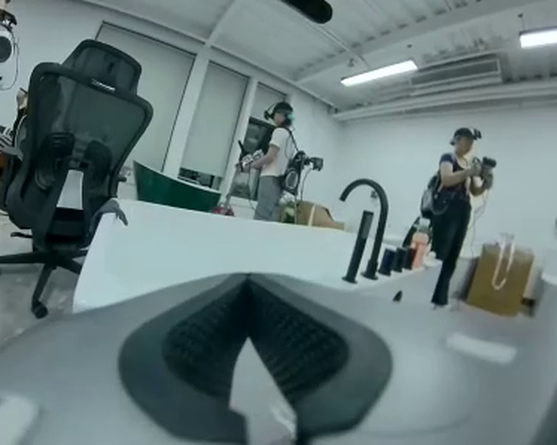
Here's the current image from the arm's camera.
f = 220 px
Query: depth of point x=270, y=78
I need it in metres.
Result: roughly 3.4 m
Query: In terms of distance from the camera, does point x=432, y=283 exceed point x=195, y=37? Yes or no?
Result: no
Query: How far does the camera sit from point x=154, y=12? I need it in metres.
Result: roughly 1.9 m
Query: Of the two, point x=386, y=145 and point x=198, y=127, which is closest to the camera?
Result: point x=198, y=127
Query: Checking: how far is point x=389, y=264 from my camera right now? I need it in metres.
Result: roughly 0.7 m
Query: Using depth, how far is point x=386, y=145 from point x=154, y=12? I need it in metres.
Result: roughly 4.4 m
